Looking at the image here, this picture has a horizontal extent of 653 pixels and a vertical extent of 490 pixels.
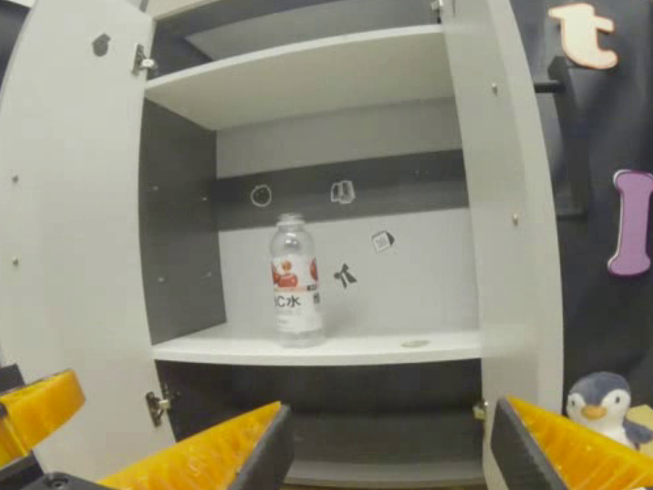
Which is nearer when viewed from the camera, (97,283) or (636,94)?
(97,283)

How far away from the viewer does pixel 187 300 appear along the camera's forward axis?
70.6cm

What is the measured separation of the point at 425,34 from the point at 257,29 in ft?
1.128

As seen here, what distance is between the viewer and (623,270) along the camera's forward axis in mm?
861

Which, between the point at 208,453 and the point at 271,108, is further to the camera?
the point at 271,108

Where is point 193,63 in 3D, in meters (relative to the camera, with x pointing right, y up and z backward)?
(-0.263, 0.385, -0.702)

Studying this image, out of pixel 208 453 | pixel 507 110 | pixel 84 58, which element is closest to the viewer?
pixel 208 453

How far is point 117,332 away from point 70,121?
12.25 inches

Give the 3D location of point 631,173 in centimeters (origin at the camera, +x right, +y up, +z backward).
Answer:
(75.6, 20.7, -83.6)

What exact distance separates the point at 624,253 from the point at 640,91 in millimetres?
506

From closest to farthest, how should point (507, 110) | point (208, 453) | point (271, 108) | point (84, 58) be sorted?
point (208, 453) → point (507, 110) → point (84, 58) → point (271, 108)

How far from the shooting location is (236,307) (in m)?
0.840

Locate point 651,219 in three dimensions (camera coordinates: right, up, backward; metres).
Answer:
(0.814, 0.074, -0.829)

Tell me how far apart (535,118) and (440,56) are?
404mm

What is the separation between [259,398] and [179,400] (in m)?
0.263

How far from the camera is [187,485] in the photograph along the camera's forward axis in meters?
0.090

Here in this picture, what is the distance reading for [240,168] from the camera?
832 millimetres

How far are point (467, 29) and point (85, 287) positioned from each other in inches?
20.45

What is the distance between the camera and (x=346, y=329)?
2.396 ft

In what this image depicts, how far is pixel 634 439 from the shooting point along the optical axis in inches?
19.34

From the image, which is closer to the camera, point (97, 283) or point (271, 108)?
point (97, 283)

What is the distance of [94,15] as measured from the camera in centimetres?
42.8

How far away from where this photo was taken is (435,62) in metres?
0.554
